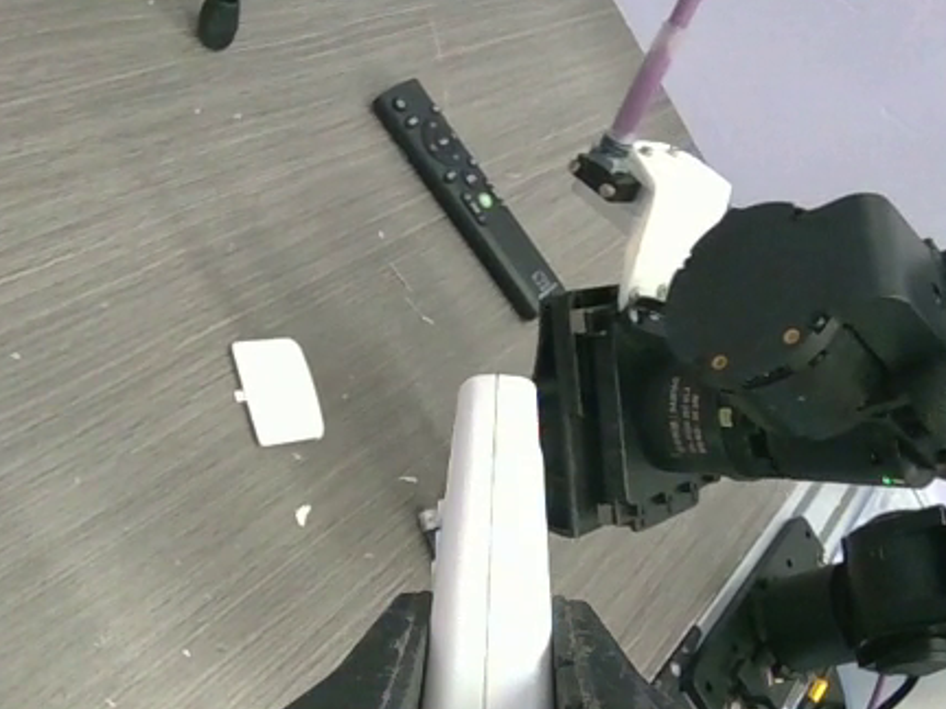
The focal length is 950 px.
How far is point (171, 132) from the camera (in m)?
0.437
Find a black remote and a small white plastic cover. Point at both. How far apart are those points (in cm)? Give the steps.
Black remote: pixel (408, 110), depth ≈ 53.3 cm
Small white plastic cover: pixel (272, 362), depth ≈ 43.2 cm
Offset across the image ≈ 16.5 cm
Depth offset = 53.3 - 43.2 = 10.1 cm
Straight-line distance = sqrt(offset across the image^2 + depth offset^2) = sqrt(16.5^2 + 10.1^2) = 19.3 cm
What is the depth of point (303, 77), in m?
0.503
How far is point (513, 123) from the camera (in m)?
0.615
